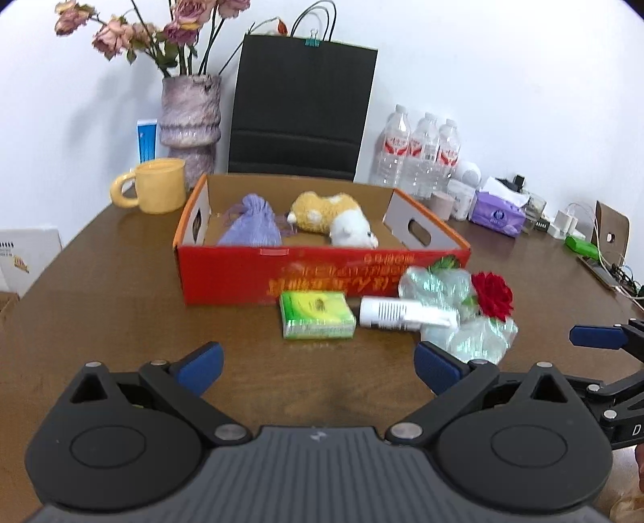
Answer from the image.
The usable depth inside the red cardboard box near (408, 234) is 6.8 cm.
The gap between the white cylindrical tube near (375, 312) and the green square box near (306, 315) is 1.0 cm.
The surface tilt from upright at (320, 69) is 4°.
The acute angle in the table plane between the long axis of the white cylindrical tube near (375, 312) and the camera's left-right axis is 12°.
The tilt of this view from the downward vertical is 59°.
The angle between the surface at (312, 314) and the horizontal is 2°.
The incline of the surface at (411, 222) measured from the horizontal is 85°.
